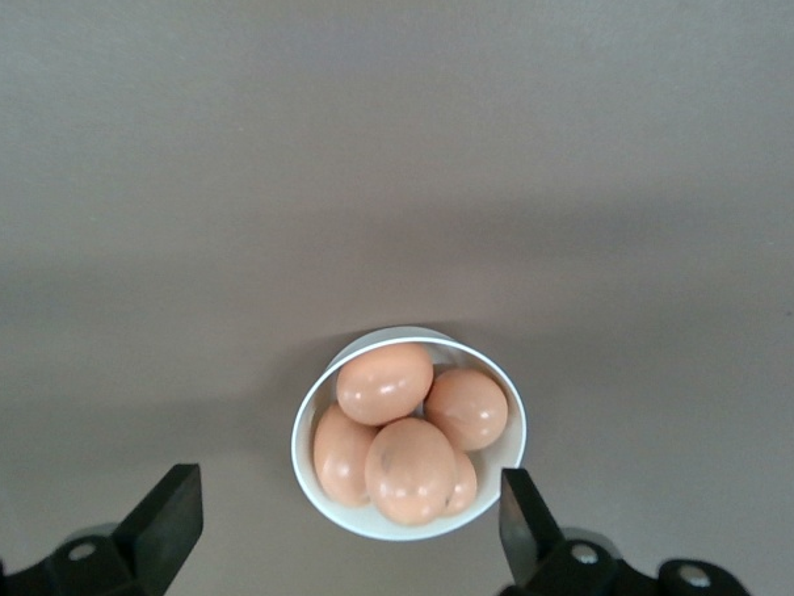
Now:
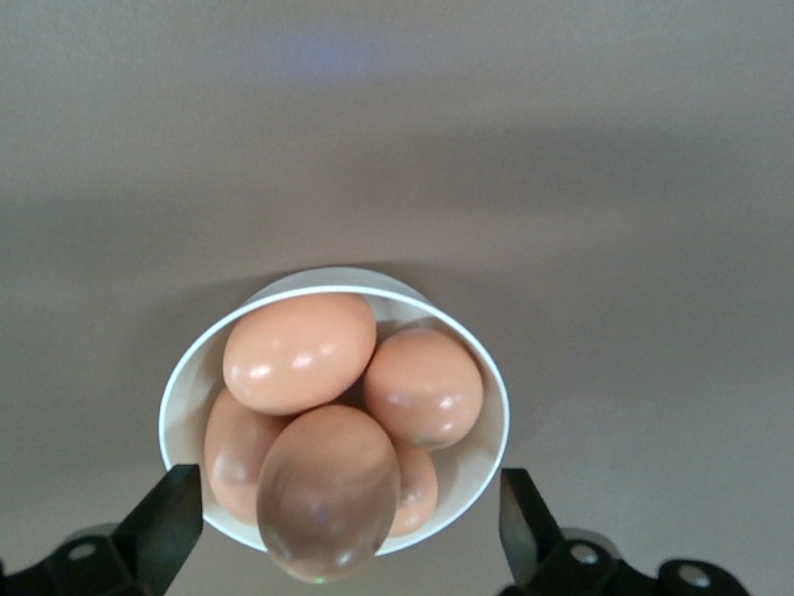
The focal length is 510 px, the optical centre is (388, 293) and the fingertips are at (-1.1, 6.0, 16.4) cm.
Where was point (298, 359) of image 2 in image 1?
[384, 387]
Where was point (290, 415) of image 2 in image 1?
[380, 425]
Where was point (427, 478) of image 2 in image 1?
[469, 473]
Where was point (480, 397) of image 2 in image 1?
[506, 412]
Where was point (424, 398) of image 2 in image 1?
[468, 412]
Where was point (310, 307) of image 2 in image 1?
[392, 353]
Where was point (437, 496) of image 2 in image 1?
[477, 487]
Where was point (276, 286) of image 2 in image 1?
[365, 340]
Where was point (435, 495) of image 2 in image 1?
[475, 486]
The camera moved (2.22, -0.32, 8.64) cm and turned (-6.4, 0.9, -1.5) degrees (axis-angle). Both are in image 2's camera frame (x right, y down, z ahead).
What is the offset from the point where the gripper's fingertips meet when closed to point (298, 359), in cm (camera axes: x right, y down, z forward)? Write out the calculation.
In image 1: (384, 387)
Lens distortion: small
Without the rotation = (384, 387) rotated by (6.4, -0.9, 1.5) degrees = (374, 329)
Disparity in x = 374 - 298 = 76 px
Pixels from centre = 374 - 388 = -14 px
Depth = (focal length * move right - pixels from centre * move ahead) / disparity = (510 * 2.22 - (-14) * 8.64) / 76 = (1132.2 - (-120.96)) / 76 = 1253.16 / 76 = 16.5 cm
Right of the camera = (x - centre x) * depth / focal length = (298 - 388) * 16.5 / 510 = -2.9 cm
Down from the camera = (y - centre y) * depth / focal length = (359 - 293) * 16.5 / 510 = 2.1 cm
Offset = (right, down, depth) - fingertips = (-2.9, 2.1, 16.5) - (-1.1, 6.0, 16.4) = (-1.8, -3.9, 0.1) cm
Between the fingers? no
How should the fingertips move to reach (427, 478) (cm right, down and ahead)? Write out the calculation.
In image 1: (469, 473)
Lens distortion: small
Without the rotation = (469, 473) rotated by (6.4, -0.9, 1.5) degrees = (454, 413)
Disparity in y = 413 - 478 = -65 px
Pixels from centre = 413 - 293 = 120 px
Depth = (focal length * move down - pixels from centre * move ahead) / disparity = (510 * (-0.32) - 120 * 8.64) / (-65) = (-163.2 - 1036.8) / (-65) = -1200 / (-65) = 18.5 cm
Right of the camera = (x - centre x) * depth / focal length = (427 - 388) * 18.5 / 510 = 1.4 cm
Down from the camera = (y - centre y) * depth / focal length = (478 - 293) * 18.5 / 510 = 6.7 cm
Offset = (right, down, depth) - fingertips = (1.4, 6.7, 18.5) - (-1.1, 6.0, 16.4) = (2.5, 0.7, 2.1) cm
Between the fingers? no
